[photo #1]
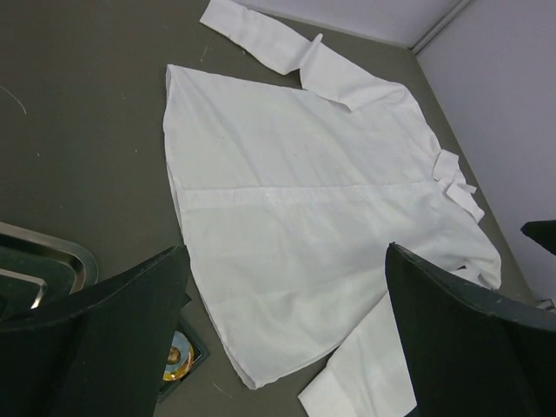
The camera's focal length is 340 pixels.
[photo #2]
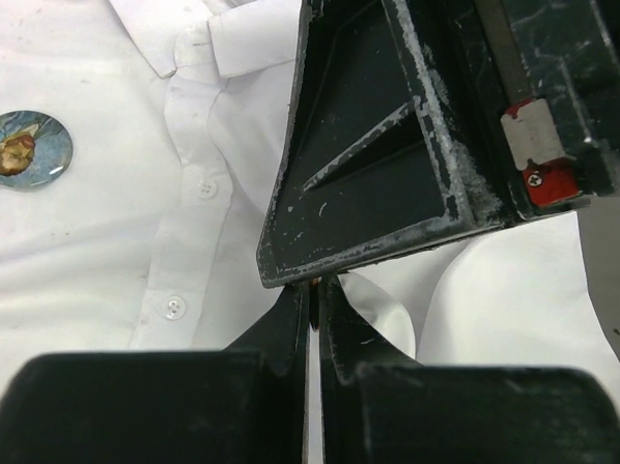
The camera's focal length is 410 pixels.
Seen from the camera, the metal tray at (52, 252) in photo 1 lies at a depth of 0.348 m.
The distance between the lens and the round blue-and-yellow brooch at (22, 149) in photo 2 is 0.204 m.
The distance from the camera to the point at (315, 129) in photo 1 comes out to 0.613 m.
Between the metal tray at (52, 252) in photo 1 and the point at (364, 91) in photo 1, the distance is 0.614 m.
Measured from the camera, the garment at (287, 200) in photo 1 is 0.519 m away.
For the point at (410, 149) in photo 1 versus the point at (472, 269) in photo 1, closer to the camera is the point at (472, 269) in photo 1.
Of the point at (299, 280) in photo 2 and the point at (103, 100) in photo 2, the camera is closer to the point at (299, 280) in photo 2.
